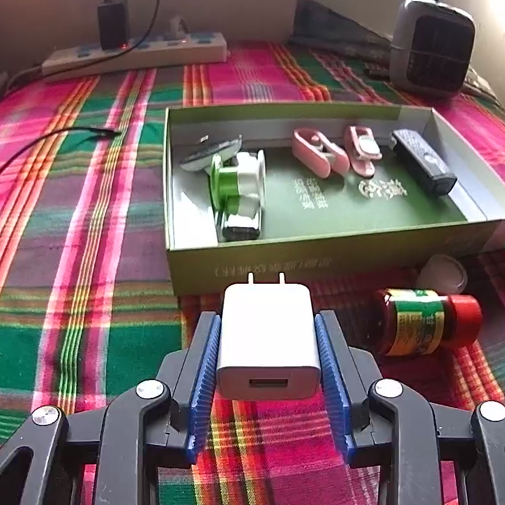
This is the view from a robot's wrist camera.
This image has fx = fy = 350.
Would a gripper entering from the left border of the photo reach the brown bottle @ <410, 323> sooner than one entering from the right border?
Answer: No
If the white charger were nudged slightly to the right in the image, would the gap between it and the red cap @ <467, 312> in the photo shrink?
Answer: Yes
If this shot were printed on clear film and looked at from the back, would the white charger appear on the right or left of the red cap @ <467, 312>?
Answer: Right
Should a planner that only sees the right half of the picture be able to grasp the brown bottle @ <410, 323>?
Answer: Yes
